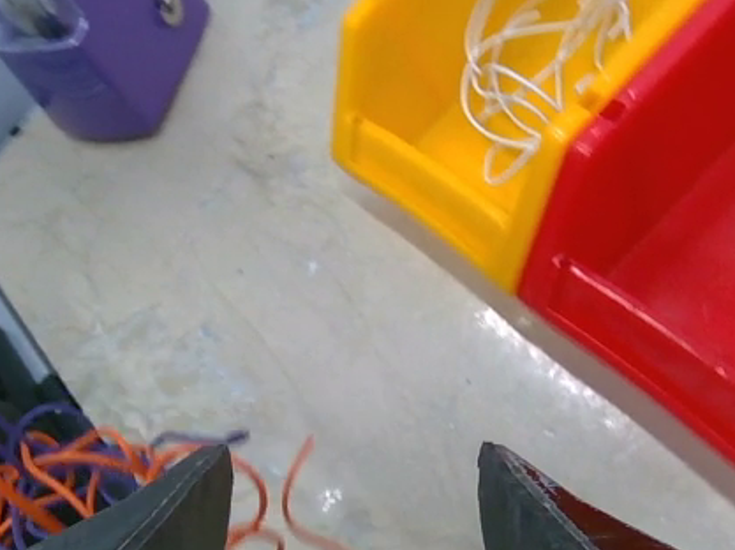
Which direction, left or right, aligns the end effector with the red plastic bin at <721, 244>? Answer: Right
Distance of the yellow plastic bin at <420, 18> from the lens in millimeters? No need to be exact. Answer: 297 mm
Does the end effector need a leftward or rightward shift to align with the yellow plastic bin at <420, 18>? Answer: Right
